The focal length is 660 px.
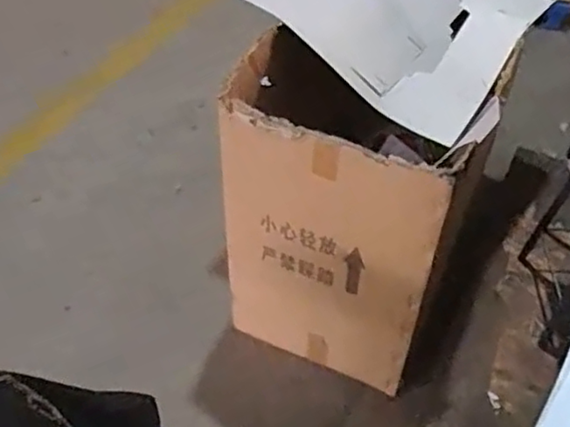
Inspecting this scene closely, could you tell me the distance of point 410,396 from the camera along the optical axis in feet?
5.430

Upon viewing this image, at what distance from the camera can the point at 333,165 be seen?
1.251 metres

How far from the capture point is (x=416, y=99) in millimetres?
1474

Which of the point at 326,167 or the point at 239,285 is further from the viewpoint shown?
the point at 239,285

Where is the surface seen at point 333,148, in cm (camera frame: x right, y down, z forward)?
(9.2, -12.1, 122.0)

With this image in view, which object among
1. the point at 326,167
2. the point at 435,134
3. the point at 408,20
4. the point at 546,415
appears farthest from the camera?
the point at 408,20

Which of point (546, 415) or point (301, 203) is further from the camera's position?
point (301, 203)

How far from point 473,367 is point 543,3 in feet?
2.998

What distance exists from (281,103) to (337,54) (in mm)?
264

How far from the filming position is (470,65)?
1495 mm

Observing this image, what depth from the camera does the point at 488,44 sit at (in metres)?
1.492

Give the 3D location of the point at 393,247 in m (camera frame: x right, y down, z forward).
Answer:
(0.221, 0.068, 1.315)

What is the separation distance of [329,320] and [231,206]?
37.5 centimetres

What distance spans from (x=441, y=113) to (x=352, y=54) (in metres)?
0.309

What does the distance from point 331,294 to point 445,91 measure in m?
0.527

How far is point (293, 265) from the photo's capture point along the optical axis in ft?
4.942

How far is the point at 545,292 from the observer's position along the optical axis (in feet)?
5.912

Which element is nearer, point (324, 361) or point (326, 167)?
point (326, 167)

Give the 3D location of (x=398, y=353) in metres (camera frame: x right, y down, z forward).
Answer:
(0.272, 0.332, 1.559)

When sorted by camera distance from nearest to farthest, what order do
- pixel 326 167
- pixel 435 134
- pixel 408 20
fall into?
pixel 326 167 < pixel 435 134 < pixel 408 20

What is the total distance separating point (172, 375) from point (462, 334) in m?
0.785

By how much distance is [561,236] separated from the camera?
187.8 cm

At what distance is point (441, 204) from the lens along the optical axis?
1.175m
